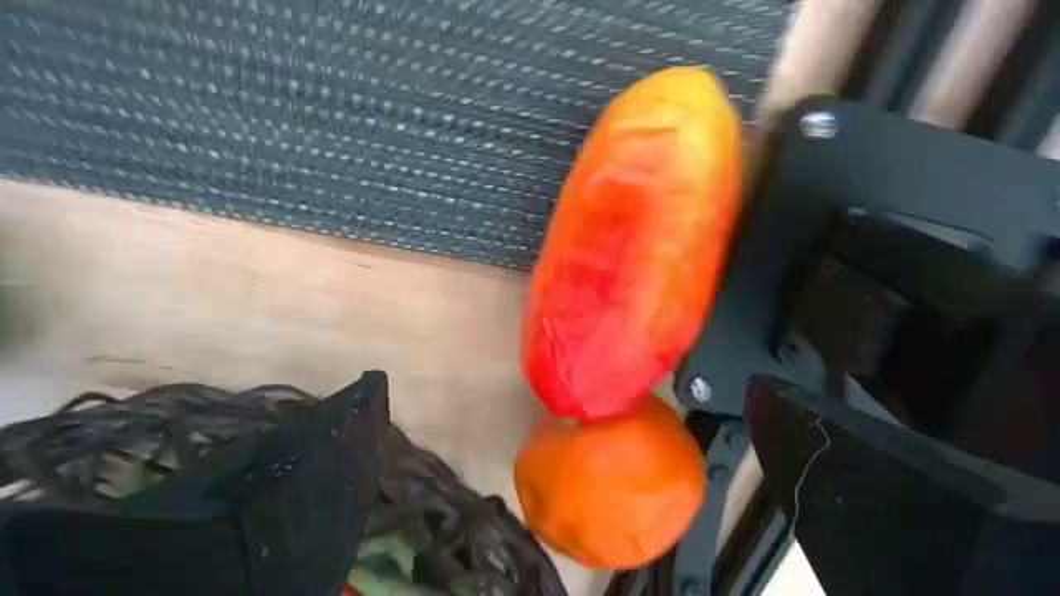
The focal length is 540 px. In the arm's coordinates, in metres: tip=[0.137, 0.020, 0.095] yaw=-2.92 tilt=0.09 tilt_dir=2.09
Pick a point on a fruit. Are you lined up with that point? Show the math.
Fruit: pixel (638, 240)
Going straight down, the gripper lands at: (553, 274)
Error right in the picture ≈ 0.024 m
Error up in the picture ≈ 0.012 m
Picture right, in the arm's axes = (cos(yaw), sin(yaw)) = (cos(-2.92), sin(-2.92)) = (-0.976, -0.220)
Picture up, in the arm's axes = (-sin(yaw), cos(yaw)) = (0.220, -0.976)
Move = error right · picture right + error up · picture up = 0.024 · (-0.976, -0.220) + 0.012 · (0.220, -0.976) = (-0.021, -0.017) m
Goal = tip + move = (0.137, 0.020) + (-0.021, -0.017) = (0.116, 0.003) m
Length of the move = √((-0.021)² + (-0.017)²) = 0.027 m
Lined up (within 0.02 m)? 0.027 ≥ 0.02, so no
